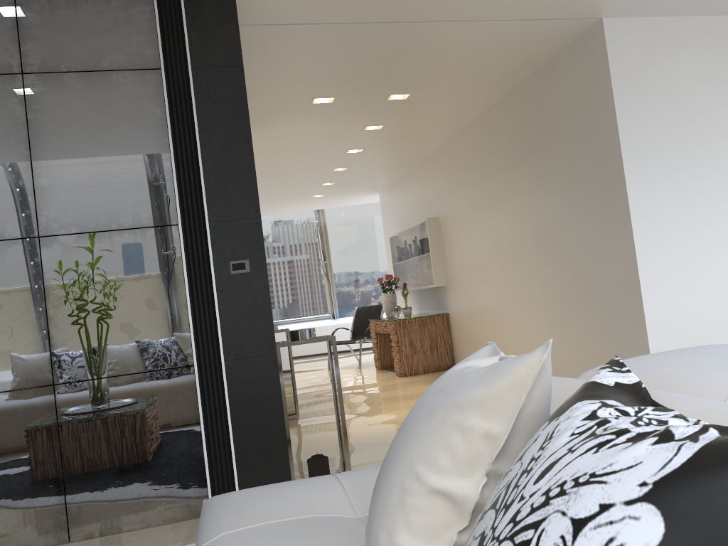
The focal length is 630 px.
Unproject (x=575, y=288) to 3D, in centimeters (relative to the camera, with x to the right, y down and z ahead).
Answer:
(181, 14, 538)

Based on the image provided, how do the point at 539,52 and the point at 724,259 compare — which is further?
the point at 539,52

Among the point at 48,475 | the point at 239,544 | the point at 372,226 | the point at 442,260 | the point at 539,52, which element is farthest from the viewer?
the point at 372,226

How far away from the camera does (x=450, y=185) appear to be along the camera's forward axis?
25.8 feet

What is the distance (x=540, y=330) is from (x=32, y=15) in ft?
15.7

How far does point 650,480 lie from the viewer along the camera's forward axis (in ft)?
1.83

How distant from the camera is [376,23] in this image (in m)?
4.27

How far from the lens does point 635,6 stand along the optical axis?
450 cm

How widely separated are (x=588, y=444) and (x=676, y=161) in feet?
15.2

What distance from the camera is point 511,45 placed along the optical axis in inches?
195

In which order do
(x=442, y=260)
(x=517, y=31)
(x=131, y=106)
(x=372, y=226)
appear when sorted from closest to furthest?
(x=131, y=106) → (x=517, y=31) → (x=442, y=260) → (x=372, y=226)

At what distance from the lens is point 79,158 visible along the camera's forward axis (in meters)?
3.38

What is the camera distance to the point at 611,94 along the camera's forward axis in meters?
4.63

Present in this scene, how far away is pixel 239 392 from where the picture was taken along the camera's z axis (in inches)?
137

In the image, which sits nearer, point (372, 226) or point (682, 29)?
point (682, 29)

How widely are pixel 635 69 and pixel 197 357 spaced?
373 centimetres

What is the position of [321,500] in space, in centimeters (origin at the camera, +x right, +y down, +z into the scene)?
(-13, 67, 187)

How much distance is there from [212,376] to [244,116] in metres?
1.47

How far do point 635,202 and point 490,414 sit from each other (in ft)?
13.5

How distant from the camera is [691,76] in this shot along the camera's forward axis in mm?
4778

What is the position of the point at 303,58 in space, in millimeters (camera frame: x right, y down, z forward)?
(-449, -1603, 4715)

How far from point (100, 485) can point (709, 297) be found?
14.0 feet
